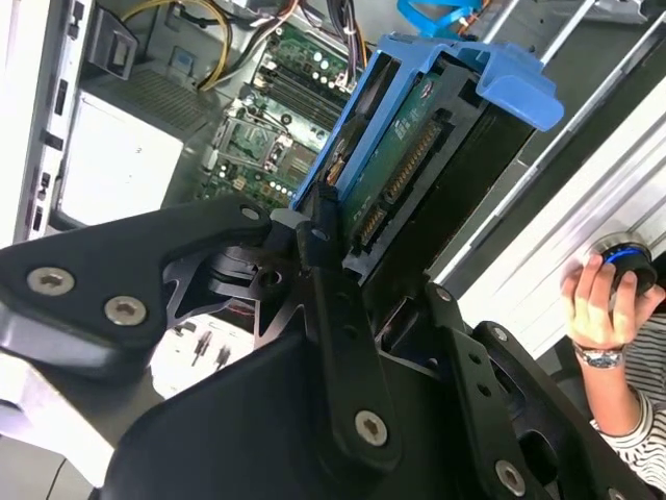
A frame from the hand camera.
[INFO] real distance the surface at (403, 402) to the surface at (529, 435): 40 millimetres.
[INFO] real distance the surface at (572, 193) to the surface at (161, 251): 519 millimetres.
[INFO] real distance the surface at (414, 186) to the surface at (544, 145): 234 millimetres.
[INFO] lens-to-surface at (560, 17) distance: 264 millimetres.
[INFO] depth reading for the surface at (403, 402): 80 millimetres.
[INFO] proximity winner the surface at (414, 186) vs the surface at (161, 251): The surface at (161, 251).
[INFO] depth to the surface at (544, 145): 300 millimetres.
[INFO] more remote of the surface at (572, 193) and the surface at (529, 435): The surface at (572, 193).
